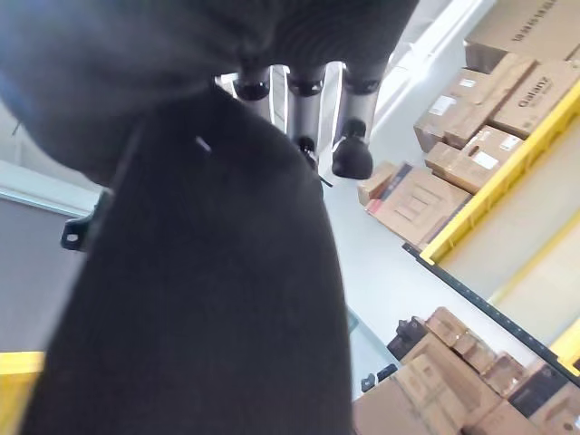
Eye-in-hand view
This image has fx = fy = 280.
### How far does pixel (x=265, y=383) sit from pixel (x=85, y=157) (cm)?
9.1

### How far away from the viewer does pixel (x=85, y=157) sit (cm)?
9.5

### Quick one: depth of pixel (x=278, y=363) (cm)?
7.5

